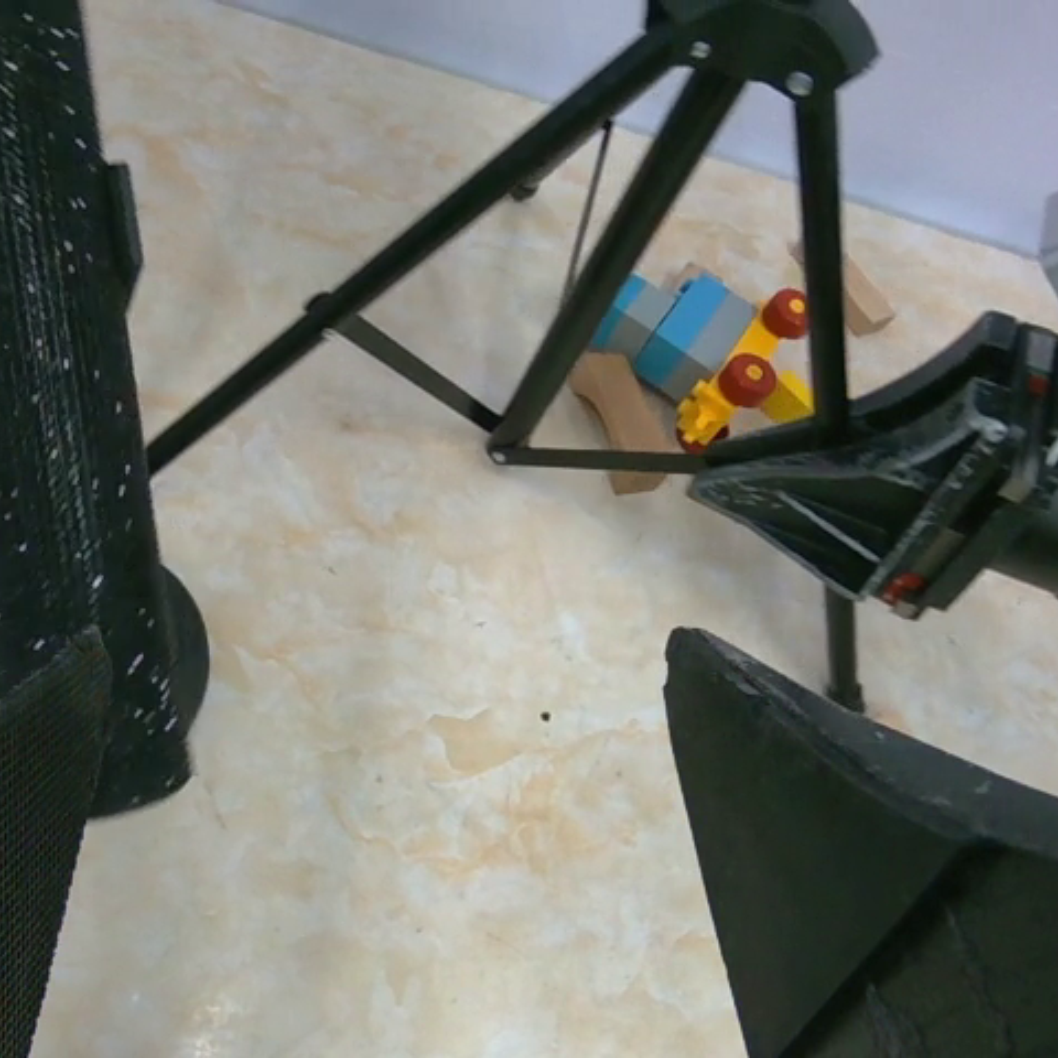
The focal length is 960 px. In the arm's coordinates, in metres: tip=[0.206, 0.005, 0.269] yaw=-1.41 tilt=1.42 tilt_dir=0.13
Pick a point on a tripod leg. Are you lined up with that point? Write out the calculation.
Tripod leg: at (629, 76)
Spot straight below the gripper: (243, 919)
Offset right in the picture ≈ 0.075 m
Offset up in the picture ≈ 0.196 m
Picture right, in the arm's axes = (cos(yaw), sin(yaw)) = (cos(-1.41), sin(-1.41)) = (0.160, -0.987)
Picture up, in the arm's axes = (-sin(yaw), cos(yaw)) = (0.987, 0.160)
Move = offset right * picture right + offset up * picture up = 0.075 * (0.160, -0.987) + 0.196 * (0.987, 0.160) = (0.205, -0.043) m
Goal = tip + move = (0.206, 0.005) + (0.205, -0.043) = (0.411, -0.038) m
Length of the move = sqrt(0.205^2 + (-0.043)^2) = 0.209 m
Lined up (within 0.02 m)? 0.209 >= 0.02, so no
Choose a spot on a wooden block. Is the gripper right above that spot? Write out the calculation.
Wooden block: at (602, 380)
Spot straight below the gripper: (243, 919)
Offset right in the picture ≈ 0.166 m
Offset up in the picture ≈ 0.271 m
Picture right, in the arm's axes = (cos(yaw), sin(yaw)) = (cos(-1.41), sin(-1.41)) = (0.160, -0.987)
Picture up, in the arm's axes = (-sin(yaw), cos(yaw)) = (0.987, 0.160)
Move = offset right * picture right + offset up * picture up = 0.166 * (0.160, -0.987) + 0.271 * (0.987, 0.160) = (0.294, -0.120) m
Goal = tip + move = (0.206, 0.005) + (0.294, -0.120) = (0.500, -0.115) m
Length of the move = sqrt(0.294^2 + (-0.120)^2) = 0.318 m
Lined up (within 0.02 m)? 0.318 >= 0.02, so no
